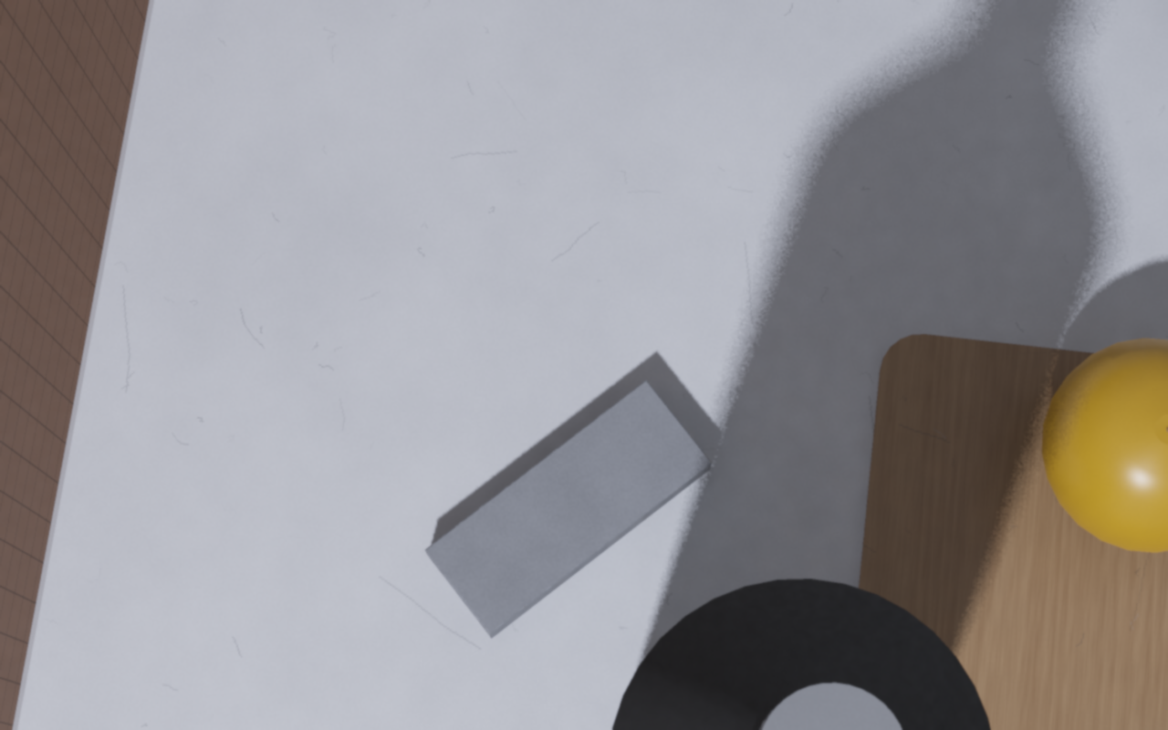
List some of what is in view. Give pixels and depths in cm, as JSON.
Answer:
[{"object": "block", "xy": [568, 508], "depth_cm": 84.4}]

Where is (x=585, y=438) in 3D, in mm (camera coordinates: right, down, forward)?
(0, 23, 848)

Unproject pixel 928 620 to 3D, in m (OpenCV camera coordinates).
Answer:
(0.108, 0.080, 0.853)

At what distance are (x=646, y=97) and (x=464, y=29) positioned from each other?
0.208 ft

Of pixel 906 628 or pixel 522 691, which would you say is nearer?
pixel 906 628

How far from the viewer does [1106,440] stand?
80.7cm

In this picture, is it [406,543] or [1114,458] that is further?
[406,543]

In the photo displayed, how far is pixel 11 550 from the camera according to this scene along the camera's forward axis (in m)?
1.024

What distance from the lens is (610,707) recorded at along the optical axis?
0.850m

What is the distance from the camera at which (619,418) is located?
849 mm

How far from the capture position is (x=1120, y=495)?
808mm

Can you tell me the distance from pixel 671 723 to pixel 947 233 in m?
0.323

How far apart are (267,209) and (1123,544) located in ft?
0.950

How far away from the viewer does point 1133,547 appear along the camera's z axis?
2.705ft

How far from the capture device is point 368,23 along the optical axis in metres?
0.890

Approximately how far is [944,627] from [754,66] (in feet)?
0.627

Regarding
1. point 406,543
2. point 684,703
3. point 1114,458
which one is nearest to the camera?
point 684,703

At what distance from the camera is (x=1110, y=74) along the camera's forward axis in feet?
2.908
